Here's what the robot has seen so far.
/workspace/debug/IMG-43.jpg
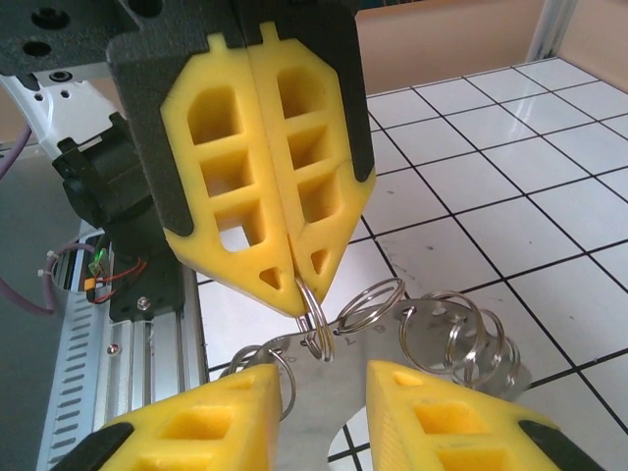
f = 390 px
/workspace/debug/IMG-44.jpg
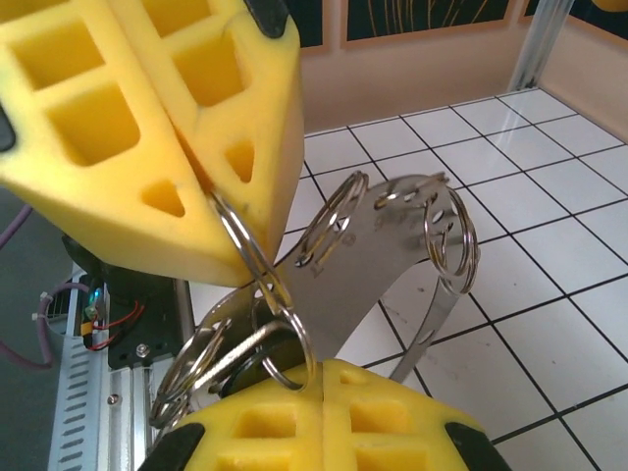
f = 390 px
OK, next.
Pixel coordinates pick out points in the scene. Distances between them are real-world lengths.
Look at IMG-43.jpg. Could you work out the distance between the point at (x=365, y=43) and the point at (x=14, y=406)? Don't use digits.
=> six hundred eighty-four millimetres
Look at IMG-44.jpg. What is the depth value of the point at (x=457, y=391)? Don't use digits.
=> three hundred sixty-two millimetres
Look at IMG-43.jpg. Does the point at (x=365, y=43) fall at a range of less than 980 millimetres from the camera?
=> yes
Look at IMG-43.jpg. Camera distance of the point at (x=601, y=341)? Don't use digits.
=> three hundred thirty-seven millimetres
